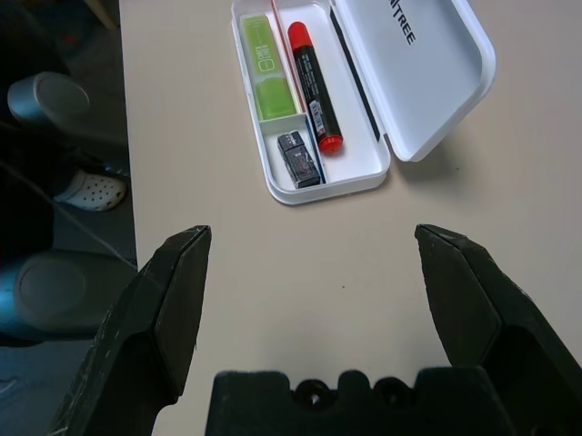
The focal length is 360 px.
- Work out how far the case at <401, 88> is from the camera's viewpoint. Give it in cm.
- The case at <401, 88> sits about 23.9cm away.
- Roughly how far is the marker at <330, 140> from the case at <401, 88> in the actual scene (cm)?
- 5.8cm
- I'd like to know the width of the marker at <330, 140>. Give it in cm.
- I'd put it at 1.7cm.
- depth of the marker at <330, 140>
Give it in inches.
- 9.8in from the camera.
